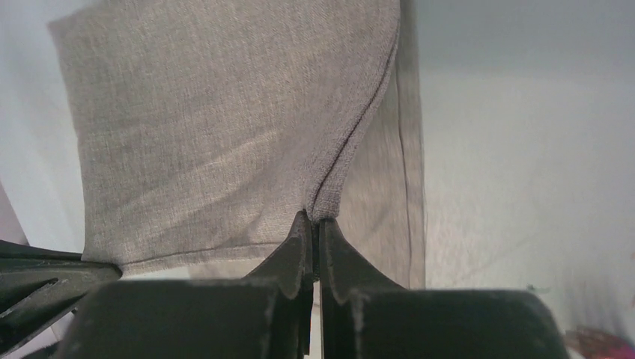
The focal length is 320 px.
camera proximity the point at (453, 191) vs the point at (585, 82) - The point at (585, 82).
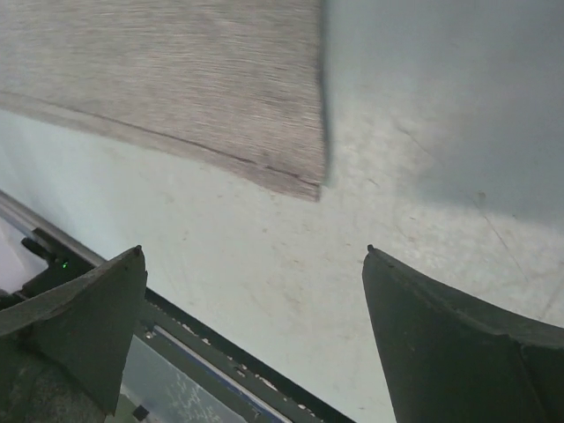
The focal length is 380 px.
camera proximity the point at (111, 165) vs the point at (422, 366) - The point at (422, 366).
